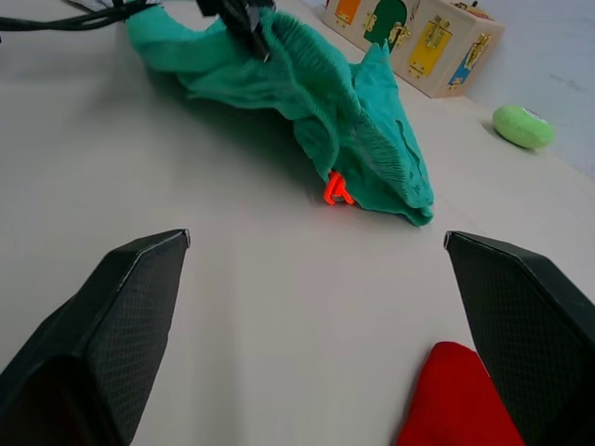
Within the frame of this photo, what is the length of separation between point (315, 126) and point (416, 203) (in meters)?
0.102

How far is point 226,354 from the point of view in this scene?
0.185 meters

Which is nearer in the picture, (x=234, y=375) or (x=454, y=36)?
(x=234, y=375)

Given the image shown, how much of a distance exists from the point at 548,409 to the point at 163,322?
3.01 inches

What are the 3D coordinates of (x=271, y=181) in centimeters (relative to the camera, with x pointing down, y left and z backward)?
(-3.2, 2.2, -30.7)

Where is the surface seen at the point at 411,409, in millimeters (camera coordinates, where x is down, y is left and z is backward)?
(99, -59, -190)

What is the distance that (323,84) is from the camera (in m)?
0.250

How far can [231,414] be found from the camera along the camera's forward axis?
163 millimetres

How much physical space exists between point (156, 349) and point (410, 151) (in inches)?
9.88

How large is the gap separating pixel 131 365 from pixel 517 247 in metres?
0.080

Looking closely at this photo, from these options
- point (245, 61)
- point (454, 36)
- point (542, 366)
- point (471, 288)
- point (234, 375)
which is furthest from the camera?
point (454, 36)

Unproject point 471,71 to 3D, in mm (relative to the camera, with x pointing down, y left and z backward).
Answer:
(-280, -328, -683)

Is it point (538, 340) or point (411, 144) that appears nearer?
point (538, 340)

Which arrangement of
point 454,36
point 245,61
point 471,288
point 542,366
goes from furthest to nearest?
point 454,36 → point 245,61 → point 471,288 → point 542,366

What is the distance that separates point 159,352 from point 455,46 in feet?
2.170

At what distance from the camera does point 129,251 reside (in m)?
0.072

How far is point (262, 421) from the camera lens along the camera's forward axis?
16.6cm

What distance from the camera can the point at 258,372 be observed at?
0.601 ft

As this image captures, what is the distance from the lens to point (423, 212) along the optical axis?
1.026 ft

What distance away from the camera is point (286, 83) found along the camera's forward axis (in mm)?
252

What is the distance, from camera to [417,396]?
7.62 inches

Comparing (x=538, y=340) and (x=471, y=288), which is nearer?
(x=538, y=340)

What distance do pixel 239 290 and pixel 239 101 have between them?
15.9cm
